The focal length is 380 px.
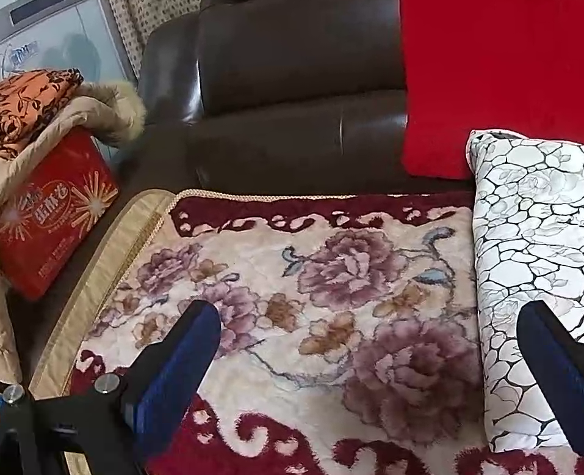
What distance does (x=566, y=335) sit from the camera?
0.076m

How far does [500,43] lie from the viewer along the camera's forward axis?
454mm

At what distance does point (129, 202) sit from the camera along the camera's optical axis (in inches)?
27.35

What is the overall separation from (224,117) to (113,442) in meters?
0.751

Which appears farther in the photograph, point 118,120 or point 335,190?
point 118,120

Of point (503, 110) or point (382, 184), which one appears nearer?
point (503, 110)

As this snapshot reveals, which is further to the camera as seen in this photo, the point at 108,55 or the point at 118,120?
the point at 108,55

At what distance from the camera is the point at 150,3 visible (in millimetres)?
929

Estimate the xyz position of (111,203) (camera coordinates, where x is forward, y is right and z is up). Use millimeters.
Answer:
(691, -365, 58)

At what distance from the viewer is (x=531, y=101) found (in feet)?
1.484

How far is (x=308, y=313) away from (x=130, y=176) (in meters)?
0.535

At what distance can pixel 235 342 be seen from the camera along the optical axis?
0.430 metres

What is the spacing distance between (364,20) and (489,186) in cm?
37.8

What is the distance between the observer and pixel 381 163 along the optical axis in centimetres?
57.0

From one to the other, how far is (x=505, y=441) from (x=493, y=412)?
26 mm

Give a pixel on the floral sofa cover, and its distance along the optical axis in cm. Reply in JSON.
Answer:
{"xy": [319, 279], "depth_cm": 46.6}

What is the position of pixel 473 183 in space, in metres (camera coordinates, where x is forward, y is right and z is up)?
(0.511, 0.270, 0.079)

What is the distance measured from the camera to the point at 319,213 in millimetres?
583

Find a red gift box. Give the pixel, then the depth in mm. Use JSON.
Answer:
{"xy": [54, 218], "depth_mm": 567}

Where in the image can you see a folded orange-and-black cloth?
(8,111)
